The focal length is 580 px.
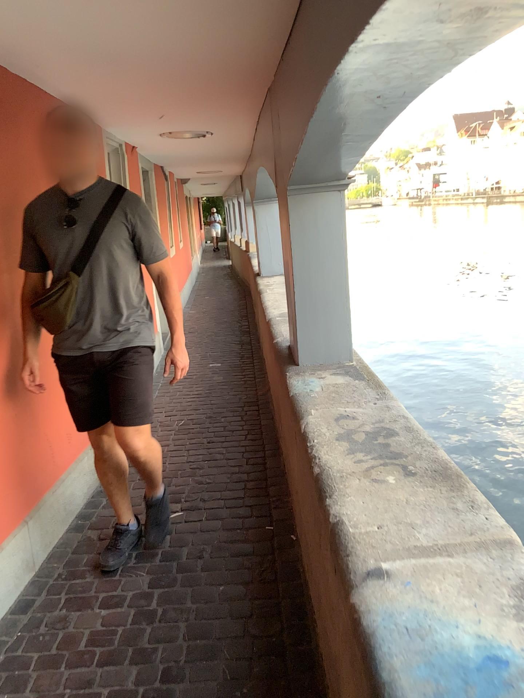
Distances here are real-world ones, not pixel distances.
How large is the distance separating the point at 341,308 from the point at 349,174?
629 millimetres

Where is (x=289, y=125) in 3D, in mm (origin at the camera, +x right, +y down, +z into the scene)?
(95, -803, 2111)

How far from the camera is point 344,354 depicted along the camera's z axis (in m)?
2.85

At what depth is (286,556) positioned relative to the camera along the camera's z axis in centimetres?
235

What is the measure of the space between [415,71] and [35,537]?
7.09 ft

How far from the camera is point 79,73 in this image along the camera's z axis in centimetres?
237

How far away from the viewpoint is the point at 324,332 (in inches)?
110

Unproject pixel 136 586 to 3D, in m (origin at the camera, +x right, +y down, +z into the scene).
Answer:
(-0.48, 0.91, 2.22)

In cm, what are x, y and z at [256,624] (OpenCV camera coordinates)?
(-2, 94, 198)

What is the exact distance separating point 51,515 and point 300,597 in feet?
3.72

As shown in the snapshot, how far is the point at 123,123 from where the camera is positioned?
12.0ft

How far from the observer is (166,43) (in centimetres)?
200

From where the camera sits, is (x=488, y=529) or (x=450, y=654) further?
(x=488, y=529)

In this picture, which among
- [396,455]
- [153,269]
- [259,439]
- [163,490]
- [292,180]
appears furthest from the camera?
[259,439]

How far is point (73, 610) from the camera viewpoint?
2111 mm

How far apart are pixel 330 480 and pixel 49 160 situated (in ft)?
5.57

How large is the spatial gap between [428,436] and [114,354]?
1.17 m

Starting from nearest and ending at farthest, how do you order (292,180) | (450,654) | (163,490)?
1. (450,654)
2. (292,180)
3. (163,490)

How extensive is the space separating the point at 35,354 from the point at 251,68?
1.47 meters

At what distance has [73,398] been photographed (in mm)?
2238

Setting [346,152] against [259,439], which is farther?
[259,439]

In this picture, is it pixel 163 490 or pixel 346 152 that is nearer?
pixel 346 152

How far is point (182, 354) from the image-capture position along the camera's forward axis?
2258 millimetres
